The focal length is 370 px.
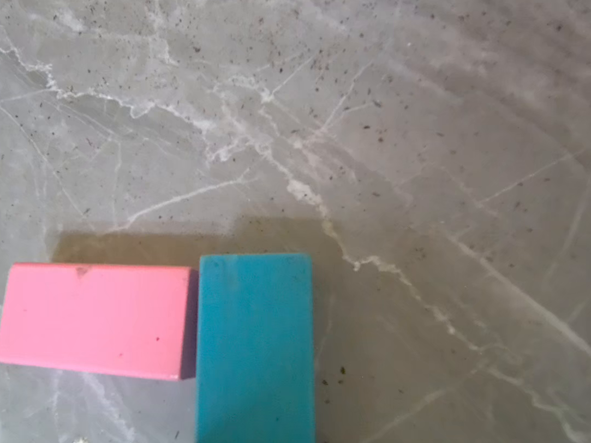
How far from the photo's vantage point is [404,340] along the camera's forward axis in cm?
9.8

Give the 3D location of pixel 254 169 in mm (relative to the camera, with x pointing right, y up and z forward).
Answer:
(-13, 15, 116)

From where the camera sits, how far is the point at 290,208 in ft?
0.365

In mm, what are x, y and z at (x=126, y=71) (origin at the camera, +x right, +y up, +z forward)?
(-61, 50, 131)

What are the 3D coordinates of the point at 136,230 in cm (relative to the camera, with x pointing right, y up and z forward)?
(-5.2, -0.3, 11.5)

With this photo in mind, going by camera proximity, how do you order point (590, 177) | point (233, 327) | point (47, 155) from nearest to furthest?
point (233, 327) → point (590, 177) → point (47, 155)

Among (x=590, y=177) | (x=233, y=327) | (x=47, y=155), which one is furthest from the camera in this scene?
(x=47, y=155)

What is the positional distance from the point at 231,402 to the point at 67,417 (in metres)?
0.063

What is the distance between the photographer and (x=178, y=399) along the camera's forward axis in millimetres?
100

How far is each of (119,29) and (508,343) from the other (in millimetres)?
156

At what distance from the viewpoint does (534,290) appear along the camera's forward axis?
0.325ft

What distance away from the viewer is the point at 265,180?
115mm

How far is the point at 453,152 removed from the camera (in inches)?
4.37

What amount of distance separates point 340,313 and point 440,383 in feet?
0.095

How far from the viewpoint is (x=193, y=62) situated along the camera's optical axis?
129 mm

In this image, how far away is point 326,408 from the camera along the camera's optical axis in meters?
0.096

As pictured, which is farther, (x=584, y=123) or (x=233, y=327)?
(x=584, y=123)

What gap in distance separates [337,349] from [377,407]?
0.016 meters

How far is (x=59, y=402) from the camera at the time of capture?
0.102 m

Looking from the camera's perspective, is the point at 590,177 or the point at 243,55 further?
the point at 243,55

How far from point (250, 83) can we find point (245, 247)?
5.1 centimetres

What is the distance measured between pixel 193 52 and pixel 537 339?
129mm

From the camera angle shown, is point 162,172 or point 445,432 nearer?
point 445,432
